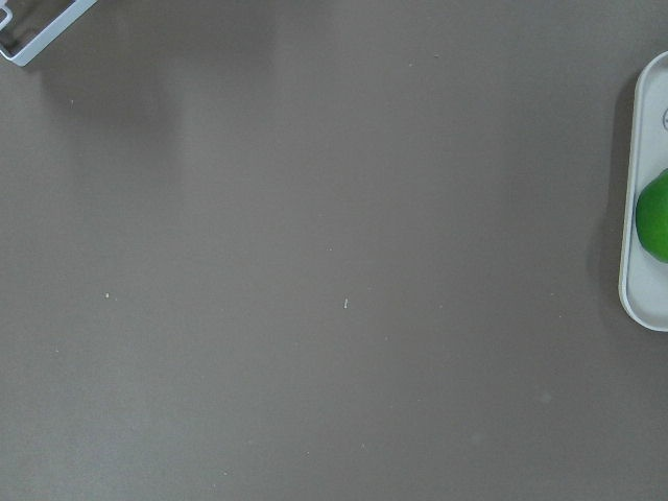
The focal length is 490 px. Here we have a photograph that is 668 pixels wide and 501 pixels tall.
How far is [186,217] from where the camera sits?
15.01 inches

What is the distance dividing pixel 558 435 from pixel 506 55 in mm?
309

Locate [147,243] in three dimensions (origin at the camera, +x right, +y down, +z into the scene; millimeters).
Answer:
(-146, -8, 381)

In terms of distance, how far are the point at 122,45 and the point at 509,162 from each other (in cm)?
31.7

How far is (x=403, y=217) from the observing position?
38.6cm

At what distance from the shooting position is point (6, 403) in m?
0.382

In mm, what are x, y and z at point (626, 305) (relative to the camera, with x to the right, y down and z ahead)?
(228, 40, 377)

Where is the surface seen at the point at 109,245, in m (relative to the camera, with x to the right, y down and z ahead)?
(-0.177, -0.006, 0.380)

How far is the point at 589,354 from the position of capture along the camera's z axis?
0.393 metres

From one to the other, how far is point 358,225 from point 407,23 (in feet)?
0.536

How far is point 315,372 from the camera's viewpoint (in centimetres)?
38.8

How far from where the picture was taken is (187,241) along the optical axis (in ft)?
1.253

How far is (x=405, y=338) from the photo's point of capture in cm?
38.9

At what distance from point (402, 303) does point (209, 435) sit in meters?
0.187

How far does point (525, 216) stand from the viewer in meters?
0.388

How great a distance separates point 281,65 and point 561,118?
226 mm

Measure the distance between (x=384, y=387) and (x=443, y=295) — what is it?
87 millimetres

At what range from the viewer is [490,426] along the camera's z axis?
0.393 metres
